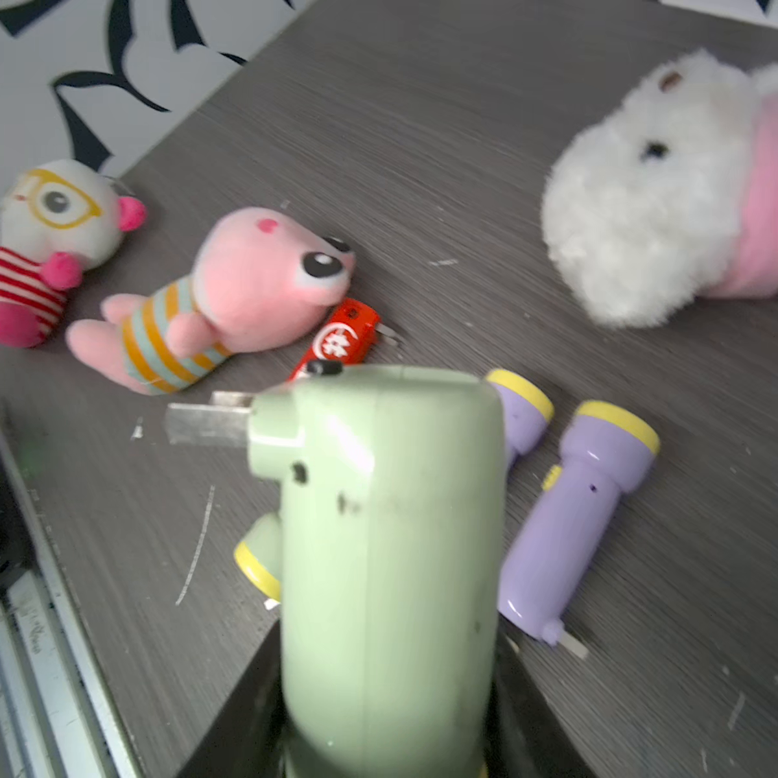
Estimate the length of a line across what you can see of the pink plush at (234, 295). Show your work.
Physical span ~ 18.7 cm
Endpoints: (113, 380), (319, 237)
Apparent span = sqrt((319 - 113)**2 + (380 - 237)**2) = 251 px
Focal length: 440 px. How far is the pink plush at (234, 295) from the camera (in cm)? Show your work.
Distance = focal length * physical span / apparent span = 440 * 18.7 / 251 = 32.8 cm
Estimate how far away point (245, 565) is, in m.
0.254
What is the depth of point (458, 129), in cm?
41.7
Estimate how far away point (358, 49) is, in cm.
51.8
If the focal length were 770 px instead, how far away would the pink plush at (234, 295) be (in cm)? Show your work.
Distance = focal length * physical span / apparent span = 770 * 18.7 / 251 = 57.4 cm
